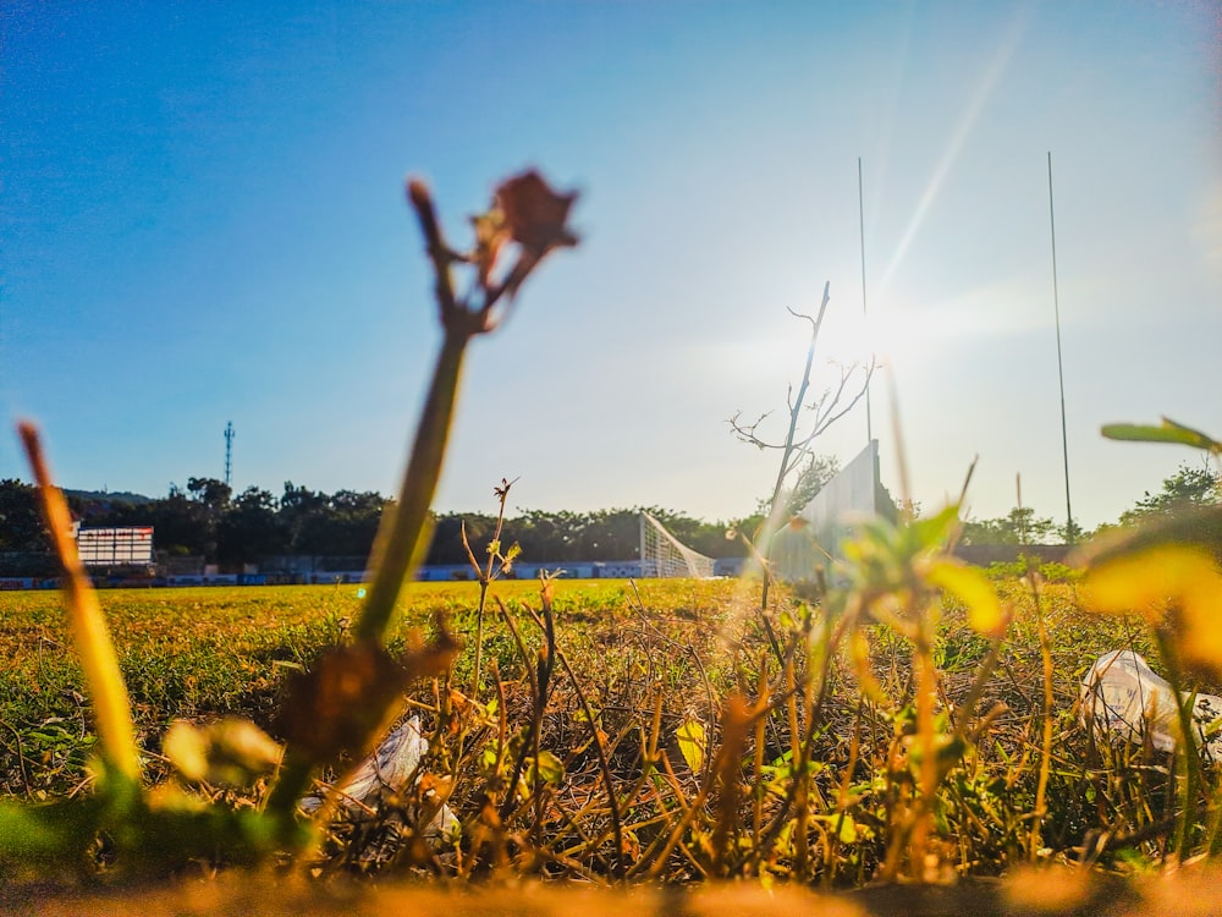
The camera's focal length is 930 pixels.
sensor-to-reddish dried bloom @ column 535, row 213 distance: 124 millimetres.
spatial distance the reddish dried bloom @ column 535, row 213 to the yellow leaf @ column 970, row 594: 84 millimetres.
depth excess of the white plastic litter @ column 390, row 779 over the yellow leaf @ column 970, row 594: 163 millimetres.
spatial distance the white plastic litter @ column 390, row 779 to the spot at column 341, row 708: 186 millimetres.
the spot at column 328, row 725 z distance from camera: 134 millimetres.
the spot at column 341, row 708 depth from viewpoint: 132 millimetres.
